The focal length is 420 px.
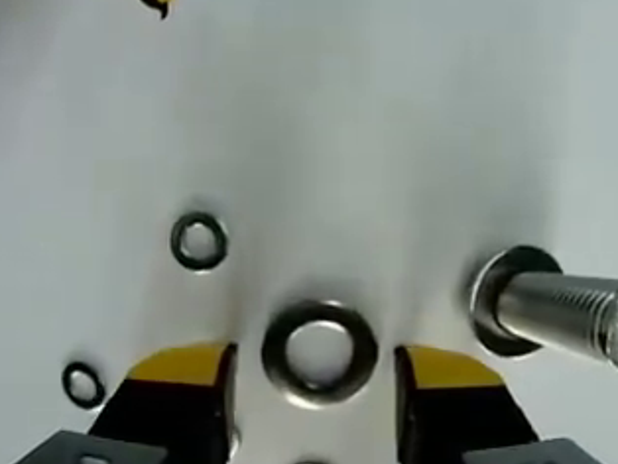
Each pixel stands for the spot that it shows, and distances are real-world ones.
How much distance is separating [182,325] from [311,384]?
45 millimetres

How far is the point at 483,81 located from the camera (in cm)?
13.1

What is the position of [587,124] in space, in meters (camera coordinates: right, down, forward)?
(0.107, -0.036, 0.130)

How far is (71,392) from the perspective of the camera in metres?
0.13

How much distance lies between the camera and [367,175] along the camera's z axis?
130 mm

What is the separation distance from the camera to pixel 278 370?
0.13 metres

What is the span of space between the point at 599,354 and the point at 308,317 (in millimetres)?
84

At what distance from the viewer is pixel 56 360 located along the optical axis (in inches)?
5.08

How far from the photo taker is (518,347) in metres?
0.11

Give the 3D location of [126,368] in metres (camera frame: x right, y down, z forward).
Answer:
(-0.061, 0.049, 0.129)

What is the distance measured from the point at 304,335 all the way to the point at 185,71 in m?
0.10

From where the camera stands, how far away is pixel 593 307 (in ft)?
0.24

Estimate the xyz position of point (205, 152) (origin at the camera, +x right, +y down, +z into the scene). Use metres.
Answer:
(-0.033, -0.025, 0.130)

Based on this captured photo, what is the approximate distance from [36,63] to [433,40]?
15.5 centimetres

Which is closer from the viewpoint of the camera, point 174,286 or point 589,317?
point 589,317

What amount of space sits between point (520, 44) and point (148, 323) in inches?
6.52

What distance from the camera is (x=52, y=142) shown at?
131 millimetres

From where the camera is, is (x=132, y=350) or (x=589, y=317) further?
(x=132, y=350)

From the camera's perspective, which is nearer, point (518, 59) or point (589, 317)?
point (589, 317)

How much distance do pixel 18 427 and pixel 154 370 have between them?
103 mm

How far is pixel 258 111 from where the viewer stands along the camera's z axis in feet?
0.43
